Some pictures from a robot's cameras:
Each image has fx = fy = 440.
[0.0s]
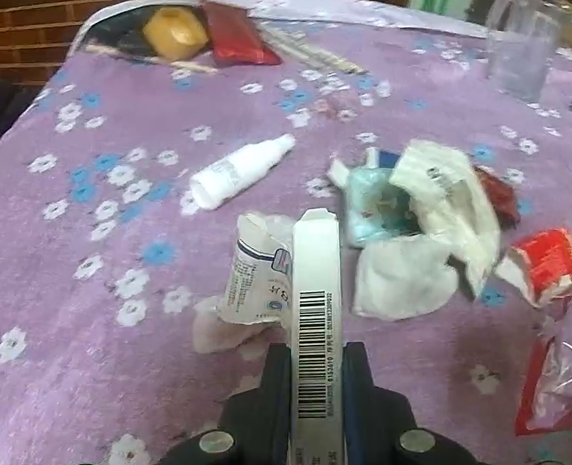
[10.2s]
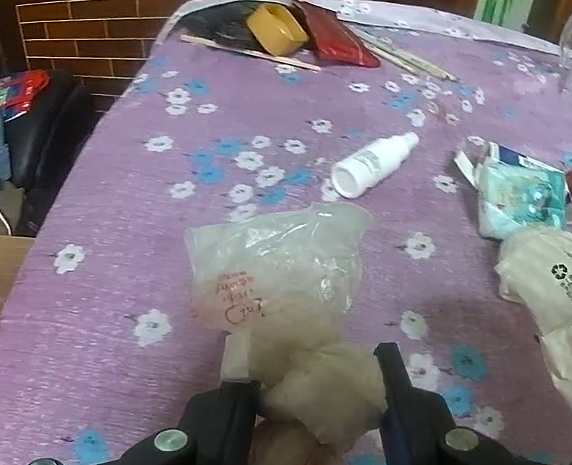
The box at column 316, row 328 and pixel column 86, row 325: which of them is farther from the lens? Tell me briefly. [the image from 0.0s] Probably pixel column 86, row 325.
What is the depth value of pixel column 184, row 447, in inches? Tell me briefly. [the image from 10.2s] Depth: 3.0 inches.
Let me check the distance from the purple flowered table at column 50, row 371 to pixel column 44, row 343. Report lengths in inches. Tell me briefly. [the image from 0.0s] 0.8 inches or so.
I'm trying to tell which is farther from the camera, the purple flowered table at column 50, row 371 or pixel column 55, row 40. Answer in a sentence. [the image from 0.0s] Pixel column 55, row 40 is more distant.
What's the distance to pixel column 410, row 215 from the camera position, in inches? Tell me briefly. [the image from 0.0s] 11.8 inches from the camera.
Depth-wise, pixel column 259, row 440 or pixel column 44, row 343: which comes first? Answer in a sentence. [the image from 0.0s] Pixel column 259, row 440 is closer.
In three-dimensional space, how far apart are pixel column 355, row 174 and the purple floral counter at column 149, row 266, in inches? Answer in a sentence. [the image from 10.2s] I'd say 6.3 inches.
